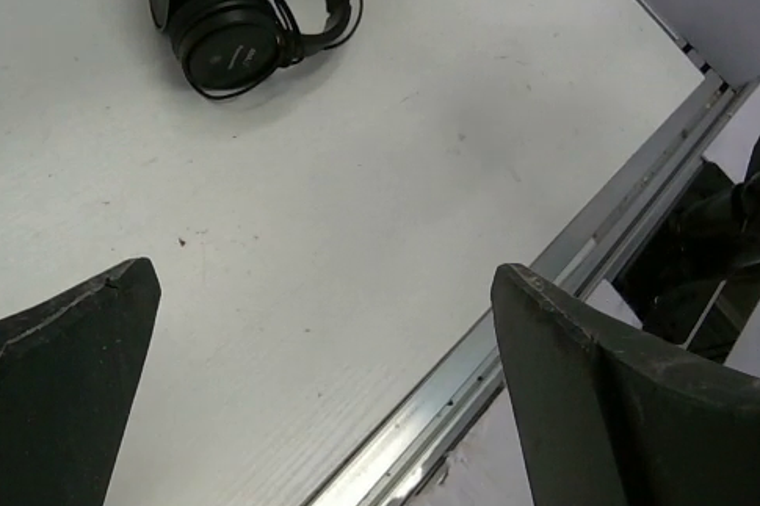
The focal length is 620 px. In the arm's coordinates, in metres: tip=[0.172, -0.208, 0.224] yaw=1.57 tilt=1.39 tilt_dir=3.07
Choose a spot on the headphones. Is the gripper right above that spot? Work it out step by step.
Headphones: pixel (232, 32)
Going straight down, the gripper lands at: (179, 413)
Error right in the image ~ -0.007 m (measured in the arm's xy plane; from this camera angle, the point appears right of the landing spot)
Error up in the image ~ 0.207 m
Image right, in the arm's axes = (cos(yaw), sin(yaw)) = (cos(1.57), sin(1.57)) = (0.001, 1.000)
Image up, in the arm's axes = (-sin(yaw), cos(yaw)) = (-1.000, 0.001)
Move = error right * image right + error up * image up = -0.007 * (0.001, 1.000) + 0.207 * (-1.000, 0.001) = (-0.207, -0.007) m
Goal = tip + move = (0.172, -0.208) + (-0.207, -0.007) = (-0.035, -0.215) m
Length of the move = sqrt((-0.207)**2 + (-0.007)**2) = 0.207 m
Lined up (within 0.02 m)? 0.207 >= 0.02, so no
